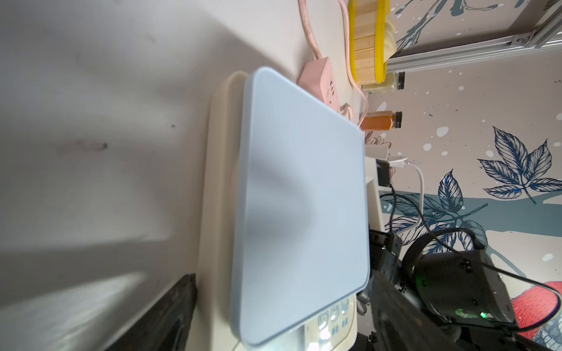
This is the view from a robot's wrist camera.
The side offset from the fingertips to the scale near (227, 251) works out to 1 in left.
